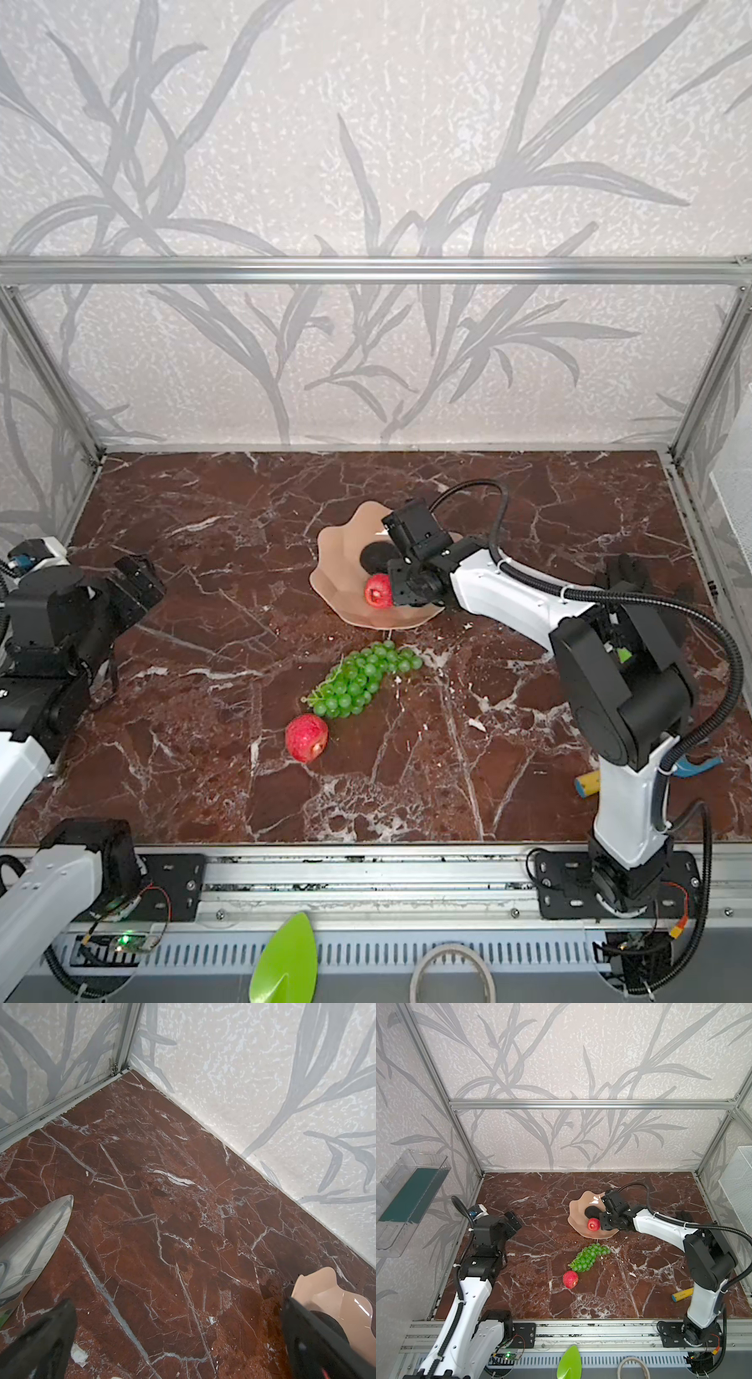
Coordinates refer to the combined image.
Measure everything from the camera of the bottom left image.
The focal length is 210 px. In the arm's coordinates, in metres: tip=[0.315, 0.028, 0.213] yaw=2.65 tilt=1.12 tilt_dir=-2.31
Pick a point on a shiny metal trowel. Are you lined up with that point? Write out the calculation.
Shiny metal trowel: at (17, 1257)
Spot straight below the gripper: (94, 1331)
Gap right in the image ≈ -0.097 m
Gap up in the image ≈ 0.062 m
Image right, in the arm's axes = (cos(yaw), sin(yaw)) = (cos(2.65), sin(2.65)) = (-0.882, 0.472)
Image up, in the arm's axes = (-sin(yaw), cos(yaw)) = (-0.472, -0.882)
Move = gap right × image right + gap up × image up = -0.097 × (-0.882, 0.472) + 0.062 × (-0.472, -0.882) = (0.056, -0.100) m
New position = tip + move = (0.315, 0.028) + (0.056, -0.100) = (0.371, -0.072) m
Length of the move = √(0.056² + (-0.100)²) = 0.115 m
Lined up (within 0.02 m)? 0.115 ≥ 0.02, so no
